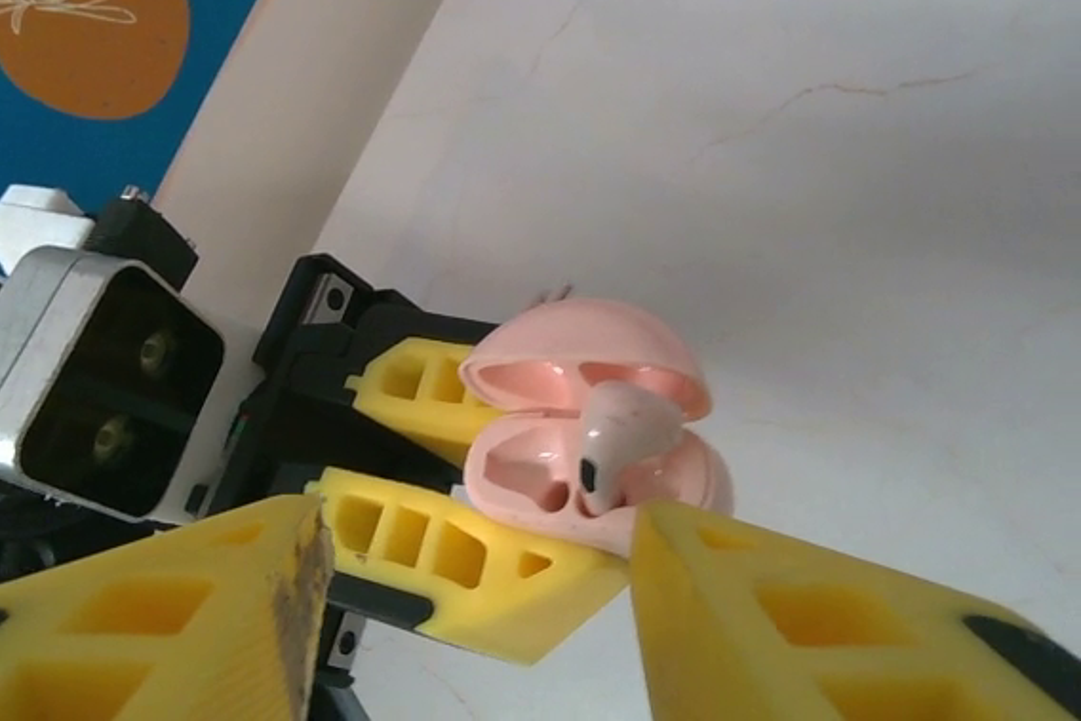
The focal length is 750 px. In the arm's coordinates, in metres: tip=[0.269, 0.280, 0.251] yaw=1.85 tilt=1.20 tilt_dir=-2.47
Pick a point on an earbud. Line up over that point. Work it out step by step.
Earbud: at (630, 425)
Spot straight below the gripper: (993, 664)
Error right in the picture ≈ 0.006 m, after correcting for the viewing angle (in raw pixels, the point is left of the landing spot)
Error up in the picture ≈ 0.020 m
Picture right, in the arm's axes = (cos(yaw), sin(yaw)) = (cos(1.85), sin(1.85)) = (-0.276, 0.961)
Picture up, in the arm's axes = (-sin(yaw), cos(yaw)) = (-0.961, -0.276)
Move = error right · picture right + error up · picture up = 0.006 · (-0.276, 0.961) + 0.020 · (-0.961, -0.276) = (-0.021, 0.000) m
Target = tip + move = (0.269, 0.280) + (-0.021, 0.000) = (0.248, 0.280) m
Length of the move = √((-0.021)² + 0.000²) = 0.021 m
Lined up before the move (within 0.02 m)? 0.021 ≥ 0.02, so no
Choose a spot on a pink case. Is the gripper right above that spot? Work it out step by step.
Pink case: at (537, 368)
Spot straight below the gripper: (993, 664)
Error right in the picture ≈ -0.013 m
Error up in the picture ≈ 0.037 m
Picture right, in the arm's axes = (cos(yaw), sin(yaw)) = (cos(1.85), sin(1.85)) = (-0.276, 0.961)
Picture up, in the arm's axes = (-sin(yaw), cos(yaw)) = (-0.961, -0.276)
Move = error right · picture right + error up · picture up = -0.013 · (-0.276, 0.961) + 0.037 · (-0.961, -0.276) = (-0.032, -0.023) m
Target = tip + move = (0.269, 0.280) + (-0.032, -0.023) = (0.237, 0.257) m
Length of the move = √((-0.032)² + (-0.023)²) = 0.039 m
Lined up (within 0.02 m)? 0.039 ≥ 0.02, so no
